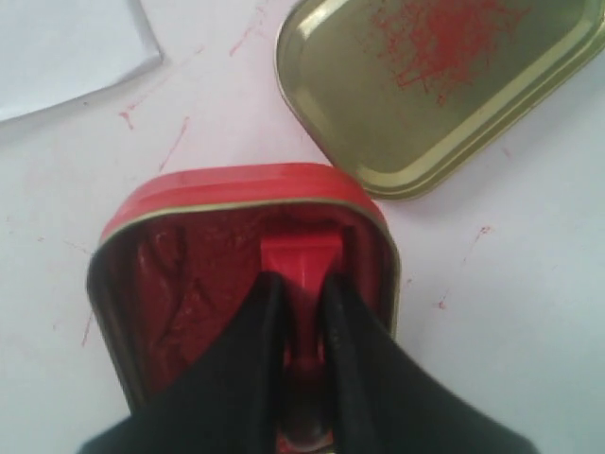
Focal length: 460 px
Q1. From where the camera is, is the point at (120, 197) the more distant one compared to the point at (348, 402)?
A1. yes

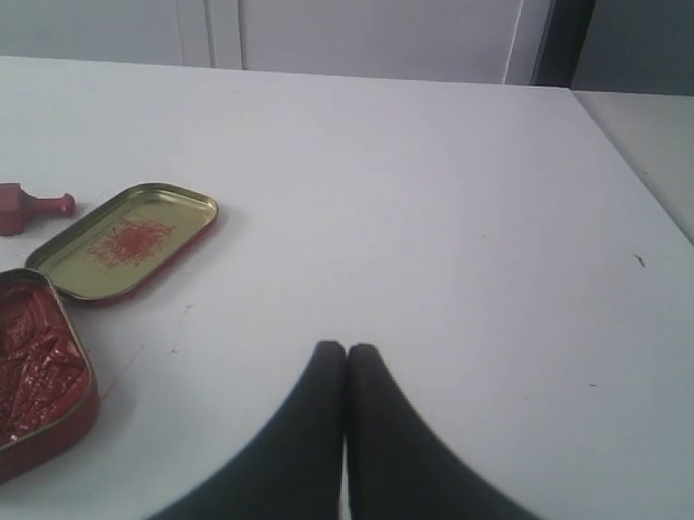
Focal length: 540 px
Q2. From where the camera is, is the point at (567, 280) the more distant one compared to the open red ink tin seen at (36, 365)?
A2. yes

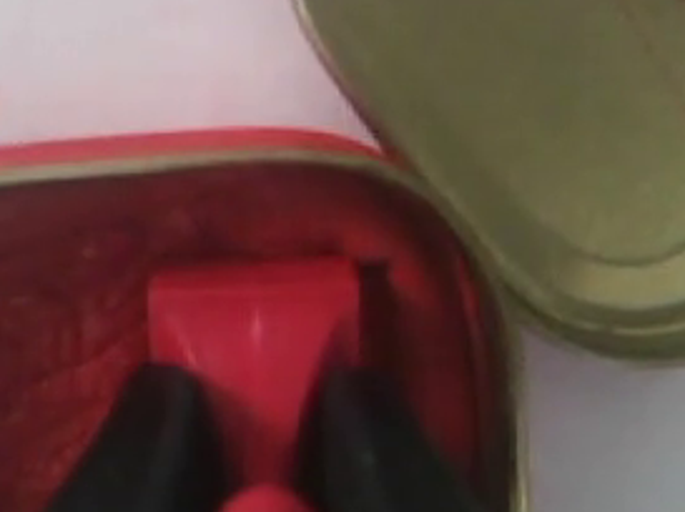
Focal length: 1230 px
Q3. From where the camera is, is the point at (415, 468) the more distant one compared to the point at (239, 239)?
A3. no

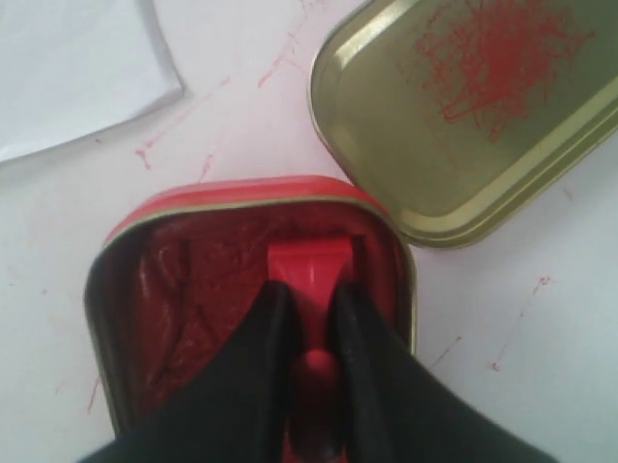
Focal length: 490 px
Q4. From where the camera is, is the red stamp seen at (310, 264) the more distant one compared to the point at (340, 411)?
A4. yes

